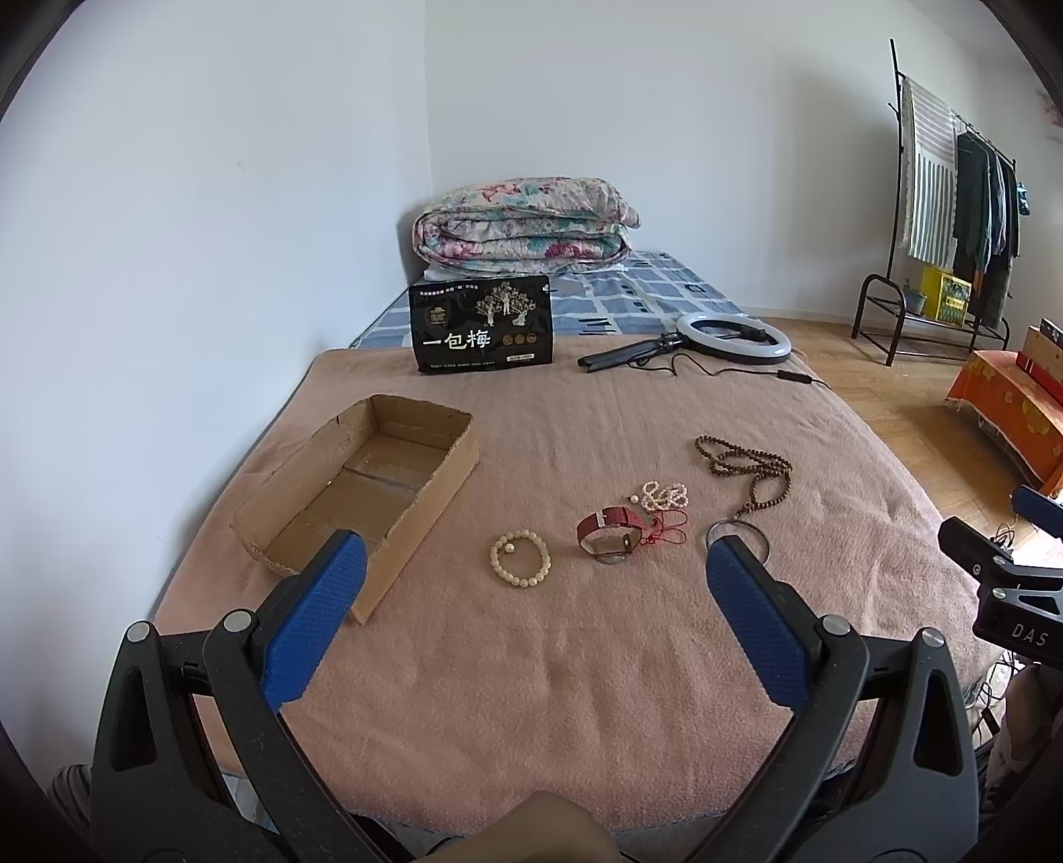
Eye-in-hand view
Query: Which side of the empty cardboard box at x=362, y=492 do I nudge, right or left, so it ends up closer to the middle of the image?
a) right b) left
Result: b)
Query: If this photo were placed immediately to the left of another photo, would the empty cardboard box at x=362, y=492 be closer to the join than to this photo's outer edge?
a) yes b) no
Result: b)
